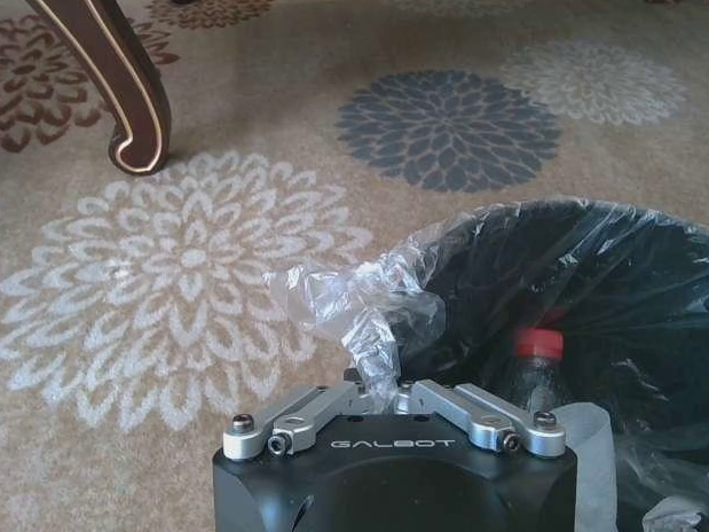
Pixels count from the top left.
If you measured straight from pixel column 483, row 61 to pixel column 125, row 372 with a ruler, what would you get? 86.0 cm.
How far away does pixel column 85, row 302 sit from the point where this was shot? 53.0 cm.
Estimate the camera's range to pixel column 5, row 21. 105.2 cm.
